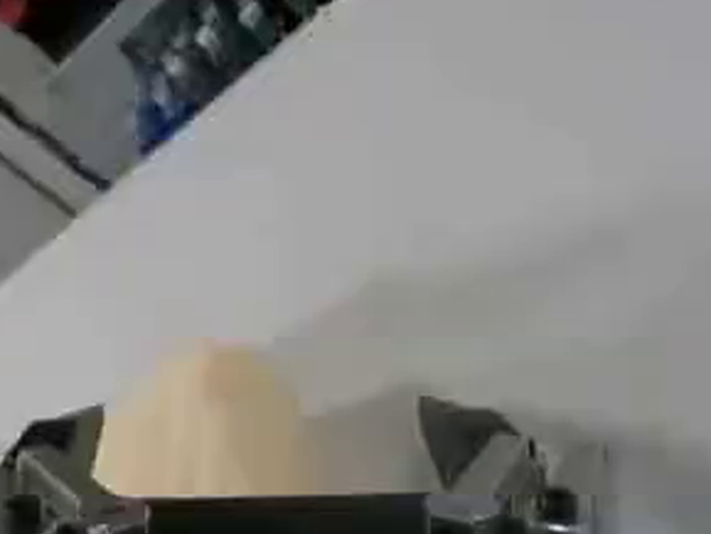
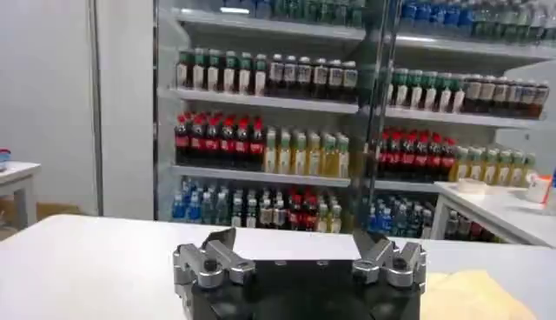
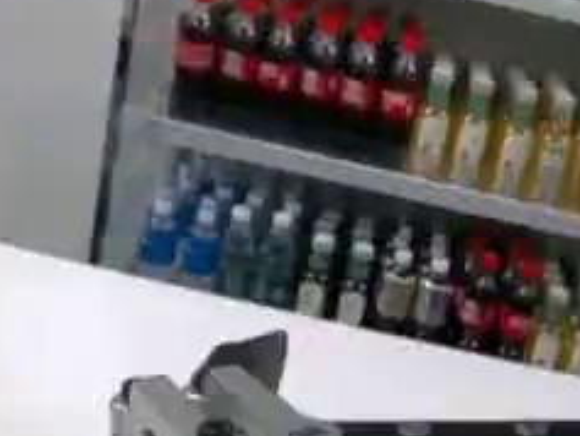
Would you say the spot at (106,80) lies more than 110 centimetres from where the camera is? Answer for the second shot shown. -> yep
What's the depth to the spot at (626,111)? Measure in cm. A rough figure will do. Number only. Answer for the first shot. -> 27
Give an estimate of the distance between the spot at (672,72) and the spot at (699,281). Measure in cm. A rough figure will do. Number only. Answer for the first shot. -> 8
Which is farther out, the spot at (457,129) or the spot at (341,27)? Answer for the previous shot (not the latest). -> spot at (457,129)
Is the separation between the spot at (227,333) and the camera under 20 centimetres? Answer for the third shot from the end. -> nope
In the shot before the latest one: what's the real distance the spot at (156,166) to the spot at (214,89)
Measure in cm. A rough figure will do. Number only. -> 44
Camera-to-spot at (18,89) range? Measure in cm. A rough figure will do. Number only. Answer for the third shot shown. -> 211
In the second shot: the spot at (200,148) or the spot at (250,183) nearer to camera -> spot at (200,148)
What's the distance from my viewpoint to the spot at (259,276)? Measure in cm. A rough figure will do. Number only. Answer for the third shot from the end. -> 36
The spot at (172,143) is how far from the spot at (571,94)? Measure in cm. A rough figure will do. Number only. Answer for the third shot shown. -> 70
